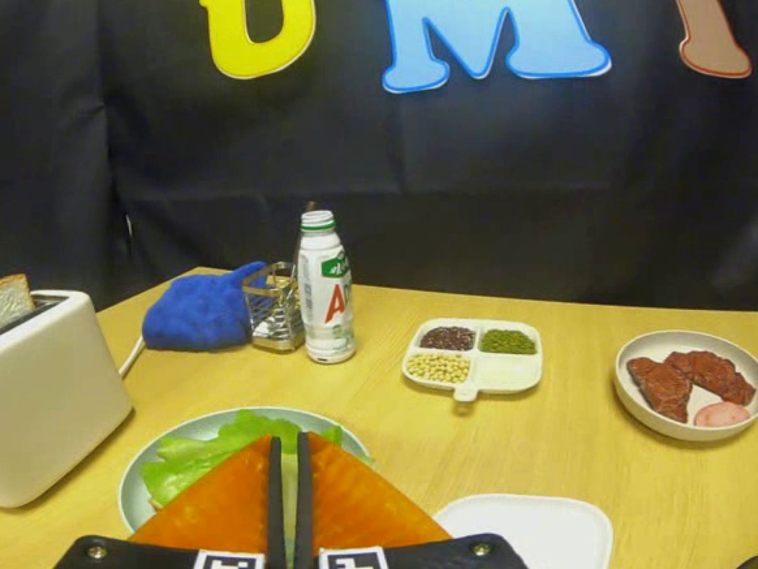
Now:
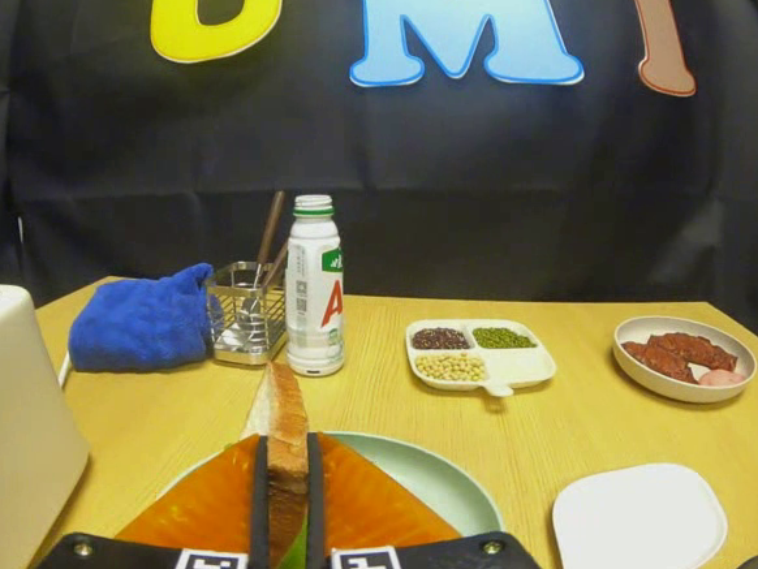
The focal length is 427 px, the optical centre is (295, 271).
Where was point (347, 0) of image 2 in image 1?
[373, 7]
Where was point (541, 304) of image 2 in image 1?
[578, 305]
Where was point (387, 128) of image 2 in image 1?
[419, 132]
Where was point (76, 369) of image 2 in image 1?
[146, 347]
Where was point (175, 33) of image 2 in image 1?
[231, 51]
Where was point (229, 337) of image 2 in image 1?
[263, 327]
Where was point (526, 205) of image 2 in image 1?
[560, 204]
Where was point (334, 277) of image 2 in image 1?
[334, 282]
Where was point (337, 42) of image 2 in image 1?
[369, 50]
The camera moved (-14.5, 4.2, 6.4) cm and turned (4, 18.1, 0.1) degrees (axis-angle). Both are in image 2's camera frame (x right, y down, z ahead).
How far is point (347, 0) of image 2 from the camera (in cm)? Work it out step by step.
Same point in image 1: (373, 7)
Lens distortion: too large to triangulate
Depth ≈ 56.0 cm
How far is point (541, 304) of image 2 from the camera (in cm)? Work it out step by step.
Same point in image 1: (578, 305)
Lens distortion: too large to triangulate
Depth ≈ 59.5 cm
